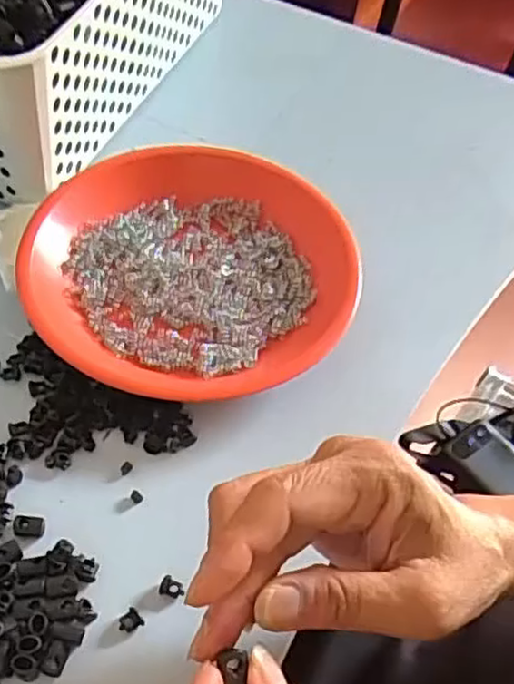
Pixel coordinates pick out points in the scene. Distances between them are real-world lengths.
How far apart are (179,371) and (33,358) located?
83 mm

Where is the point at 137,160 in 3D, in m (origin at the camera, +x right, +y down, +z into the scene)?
(-0.080, -0.114, 0.467)

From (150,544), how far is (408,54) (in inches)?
17.78

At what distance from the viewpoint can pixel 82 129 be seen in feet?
1.511

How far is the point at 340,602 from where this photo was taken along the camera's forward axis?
0.750ft

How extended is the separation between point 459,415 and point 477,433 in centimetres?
4.7

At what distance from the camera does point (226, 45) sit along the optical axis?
621 millimetres

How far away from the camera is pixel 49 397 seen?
0.361 meters

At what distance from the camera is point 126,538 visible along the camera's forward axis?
0.324 metres

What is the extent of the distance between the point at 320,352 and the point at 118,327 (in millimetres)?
118

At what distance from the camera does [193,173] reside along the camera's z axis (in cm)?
47.1

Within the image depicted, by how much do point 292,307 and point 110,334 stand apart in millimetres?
110

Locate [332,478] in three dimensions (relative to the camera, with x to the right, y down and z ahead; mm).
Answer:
(25, 48, 236)

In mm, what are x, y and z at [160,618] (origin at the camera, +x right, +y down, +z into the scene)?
(-44, 129, 298)

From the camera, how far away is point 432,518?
0.810 feet

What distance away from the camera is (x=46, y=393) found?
369 millimetres

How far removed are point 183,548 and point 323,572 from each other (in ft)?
0.364

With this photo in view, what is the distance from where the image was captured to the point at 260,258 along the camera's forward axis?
1.466 feet
